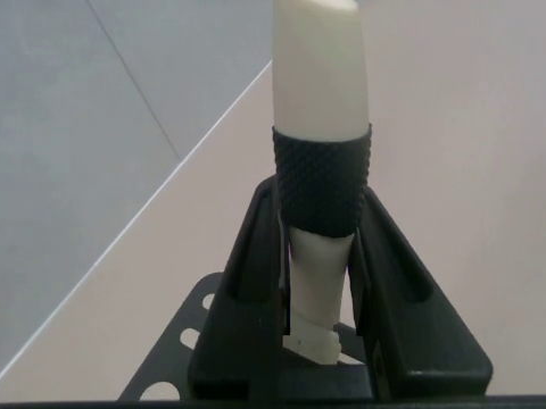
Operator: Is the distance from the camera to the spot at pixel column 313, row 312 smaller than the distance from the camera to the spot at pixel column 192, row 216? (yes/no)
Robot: yes
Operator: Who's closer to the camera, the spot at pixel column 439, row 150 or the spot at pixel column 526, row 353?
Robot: the spot at pixel column 526, row 353
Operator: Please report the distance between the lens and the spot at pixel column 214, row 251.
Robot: approximately 43.6cm
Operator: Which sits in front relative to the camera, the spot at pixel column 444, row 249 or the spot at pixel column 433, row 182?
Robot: the spot at pixel column 444, row 249
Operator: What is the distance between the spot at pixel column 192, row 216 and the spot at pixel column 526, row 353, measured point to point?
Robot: approximately 38.5cm
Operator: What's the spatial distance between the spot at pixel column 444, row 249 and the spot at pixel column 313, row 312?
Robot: approximately 29.8cm
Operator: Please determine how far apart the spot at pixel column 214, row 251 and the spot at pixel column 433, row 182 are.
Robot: approximately 27.1cm
